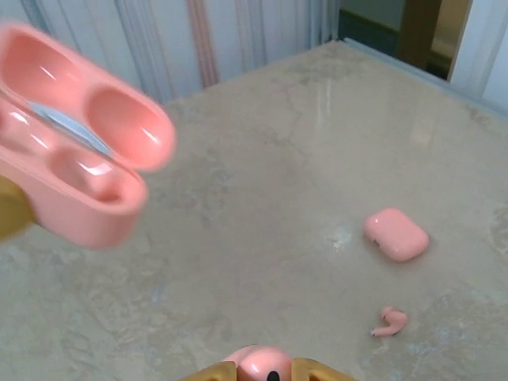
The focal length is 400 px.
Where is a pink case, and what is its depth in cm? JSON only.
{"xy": [68, 132], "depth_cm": 12.2}
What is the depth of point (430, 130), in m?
0.51
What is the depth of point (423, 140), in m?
0.50
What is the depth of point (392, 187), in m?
0.45
